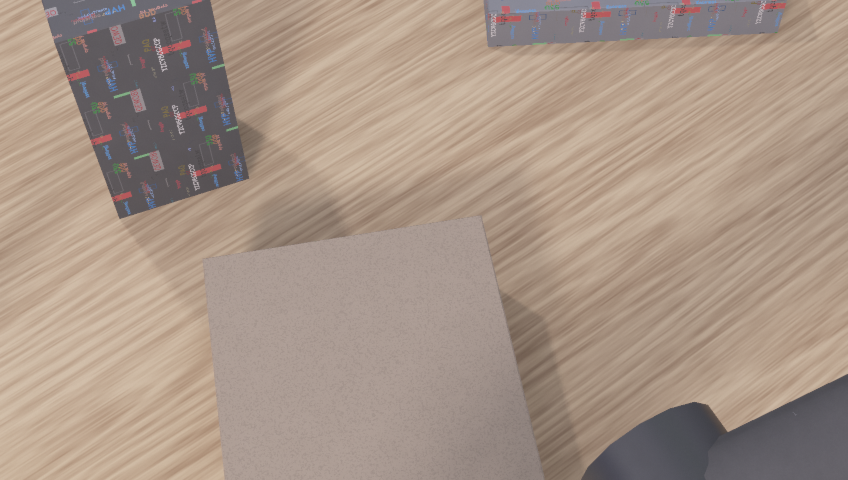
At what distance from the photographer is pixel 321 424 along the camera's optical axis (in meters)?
0.70

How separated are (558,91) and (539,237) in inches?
4.62

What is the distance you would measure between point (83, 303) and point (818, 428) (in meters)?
0.51

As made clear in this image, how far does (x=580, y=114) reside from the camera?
2.923 ft

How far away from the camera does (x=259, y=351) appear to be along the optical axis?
2.370ft

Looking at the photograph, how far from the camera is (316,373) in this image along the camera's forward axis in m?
0.71

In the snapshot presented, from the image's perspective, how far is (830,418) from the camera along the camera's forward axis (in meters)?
0.42

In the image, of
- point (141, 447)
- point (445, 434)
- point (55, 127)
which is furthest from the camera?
point (55, 127)

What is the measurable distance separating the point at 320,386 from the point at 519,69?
30.3cm

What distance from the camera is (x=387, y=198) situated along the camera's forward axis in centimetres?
85.7

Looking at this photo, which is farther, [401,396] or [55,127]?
[55,127]

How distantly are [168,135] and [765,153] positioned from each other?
37.6cm

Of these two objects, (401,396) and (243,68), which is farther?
(243,68)

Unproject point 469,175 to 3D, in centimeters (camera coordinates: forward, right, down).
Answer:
(86.5, 2.9, -4.1)

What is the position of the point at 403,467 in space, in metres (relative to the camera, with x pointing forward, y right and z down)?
(0.684, -0.010, 0.115)

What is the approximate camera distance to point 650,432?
0.45m

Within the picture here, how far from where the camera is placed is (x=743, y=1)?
0.90m

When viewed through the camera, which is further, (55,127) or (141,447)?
(55,127)

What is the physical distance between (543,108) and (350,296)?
227 mm

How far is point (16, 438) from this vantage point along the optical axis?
771mm

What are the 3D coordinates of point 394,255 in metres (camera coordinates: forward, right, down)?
(0.754, -0.016, 0.009)

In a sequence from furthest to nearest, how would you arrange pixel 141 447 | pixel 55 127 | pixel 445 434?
pixel 55 127 > pixel 141 447 > pixel 445 434
